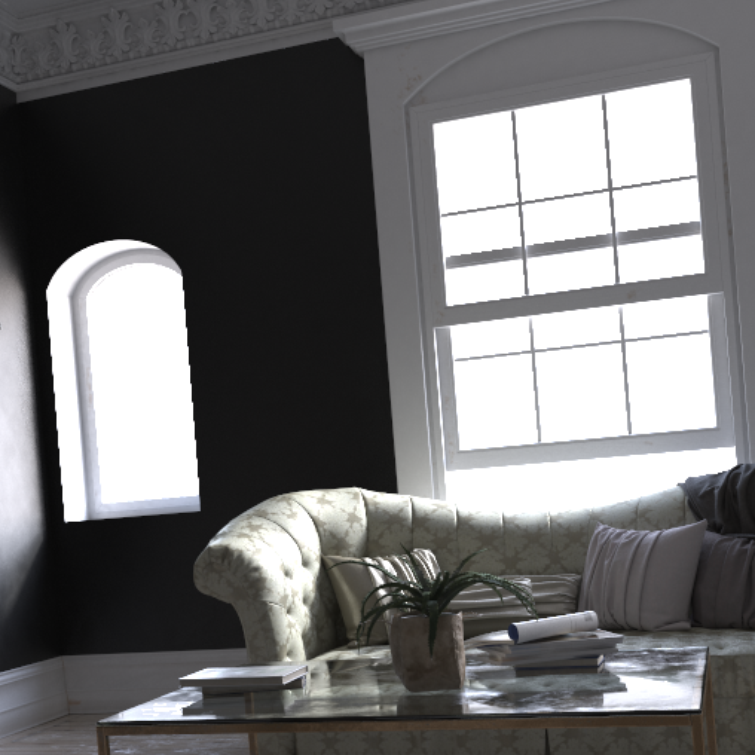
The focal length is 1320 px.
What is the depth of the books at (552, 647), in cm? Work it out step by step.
Edge pixels: (481, 650), (622, 638)
True size ≈ 39.9 cm
Apparent size = √((622 - 481)² + (650 - 638)²) = 142 px
Depth = focal length · true size / apparent size = 1320 · 39.9 / 142 = 370.9 cm
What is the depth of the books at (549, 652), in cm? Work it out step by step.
Edge pixels: (478, 650), (620, 639)
True size ≈ 40.3 cm
Apparent size = √((620 - 478)² + (650 - 639)²) = 142 px
Depth = focal length · true size / apparent size = 1320 · 40.3 / 142 = 374.6 cm
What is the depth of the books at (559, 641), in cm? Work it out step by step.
Edge pixels: (509, 645), (622, 641)
True size ≈ 31.8 cm
Apparent size = √((622 - 509)² + (645 - 641)²) = 113 px
Depth = focal length · true size / apparent size = 1320 · 31.8 / 113 = 371.5 cm
